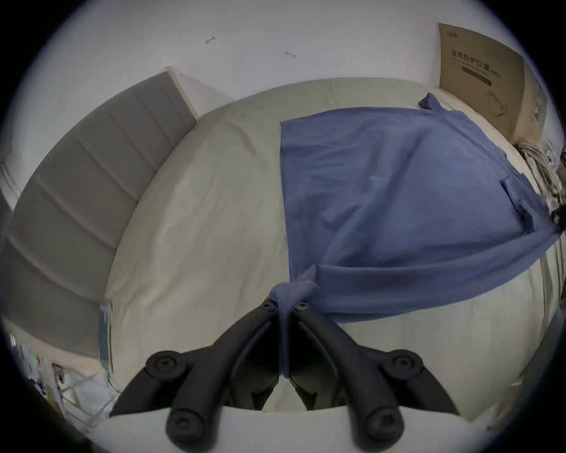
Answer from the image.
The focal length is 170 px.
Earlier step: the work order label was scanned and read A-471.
1. What distance is the spot at (398,190) from the camera at in cm?
~18.8 centimetres
2. Which is nearer to us in this shot, point (273,316) or point (199,206)?
Point (273,316)
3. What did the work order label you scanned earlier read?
The work order label read A-471.
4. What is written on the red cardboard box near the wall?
The box is brown, not red; it has dark printed characters.
5. Which has the larger distance to the camera, point (233,172) or point (200,121)?
Point (200,121)
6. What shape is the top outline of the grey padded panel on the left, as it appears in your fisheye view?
Curved, like an arc
7. Estimate the camera's range to point (160,244). Answer in cm.
~25.1 centimetres
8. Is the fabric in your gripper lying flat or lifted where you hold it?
Lifted and bunched up
